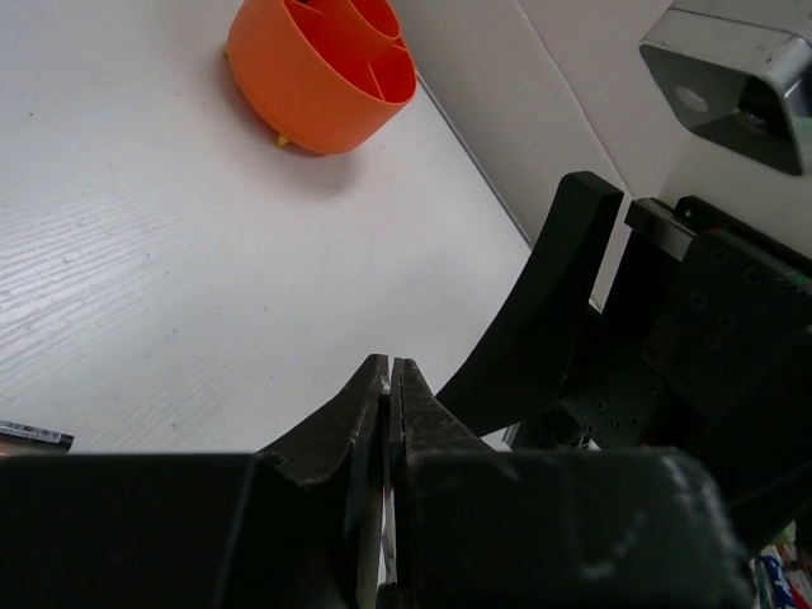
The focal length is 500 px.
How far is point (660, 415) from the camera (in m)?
0.167
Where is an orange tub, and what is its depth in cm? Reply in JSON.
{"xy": [322, 69], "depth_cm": 35.9}
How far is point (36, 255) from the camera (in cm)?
26.2
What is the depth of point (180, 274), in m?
0.317
